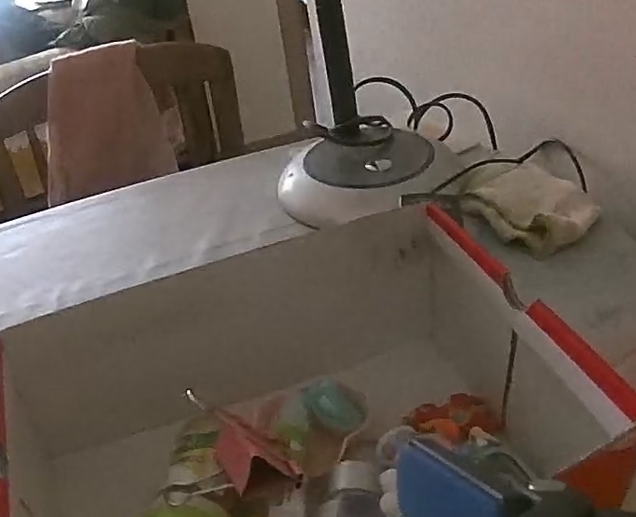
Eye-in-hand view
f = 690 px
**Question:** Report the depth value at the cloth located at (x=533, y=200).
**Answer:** Approximately 59.9 cm.

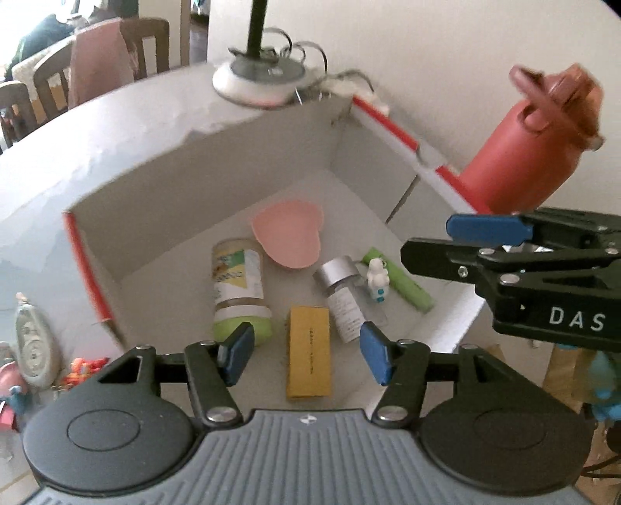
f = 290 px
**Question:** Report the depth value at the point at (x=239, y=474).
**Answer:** Approximately 4.1 cm.

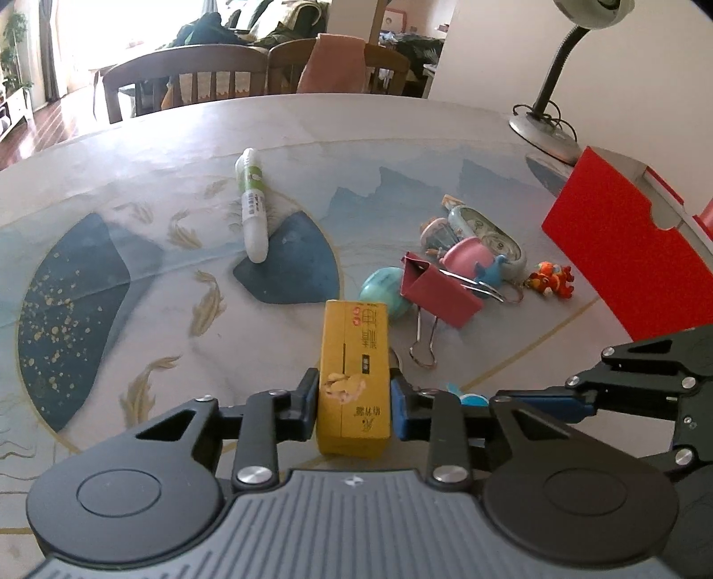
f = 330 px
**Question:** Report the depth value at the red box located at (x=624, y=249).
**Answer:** Approximately 23.0 cm.

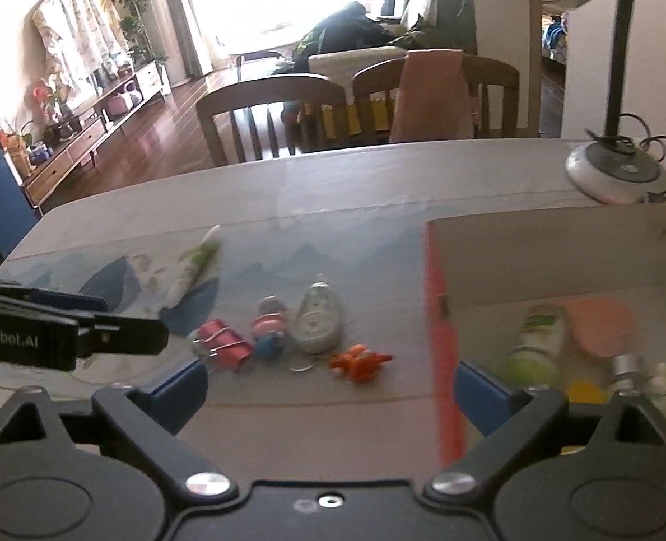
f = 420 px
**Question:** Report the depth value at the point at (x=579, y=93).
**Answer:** Approximately 91.7 cm.

